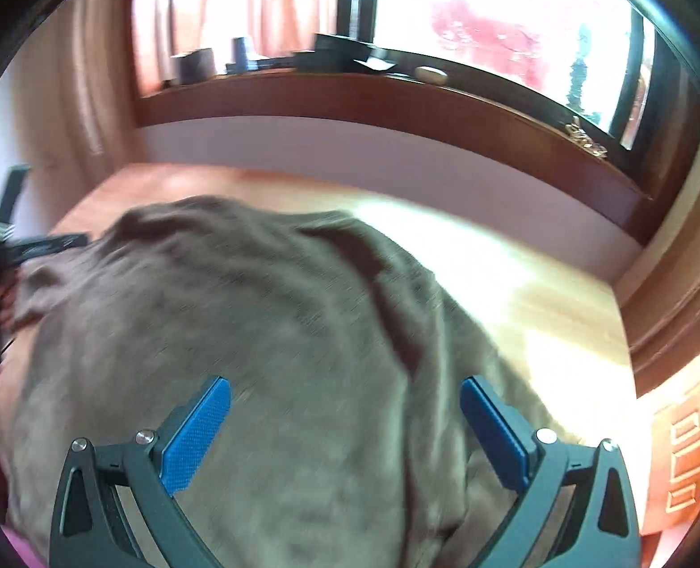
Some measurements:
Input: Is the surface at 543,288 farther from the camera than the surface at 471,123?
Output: no
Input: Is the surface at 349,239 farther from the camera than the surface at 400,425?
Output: yes
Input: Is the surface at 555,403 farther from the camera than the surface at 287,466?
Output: yes
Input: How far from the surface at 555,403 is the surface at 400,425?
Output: 0.181m
